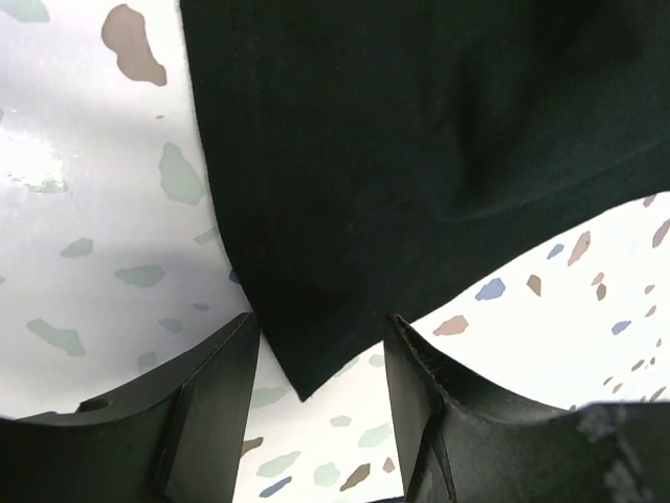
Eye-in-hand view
Between the spot at (x=238, y=244) and the spot at (x=31, y=189), what's closest to the camera?
=> The spot at (x=31, y=189) is nearer the lens.
Between the spot at (x=601, y=161) and the spot at (x=309, y=195), what's closest to the camera?
=> The spot at (x=309, y=195) is nearer the lens.
Between the spot at (x=416, y=205) and the spot at (x=108, y=127), what's closest to the camera?
=> The spot at (x=108, y=127) is nearer the lens.
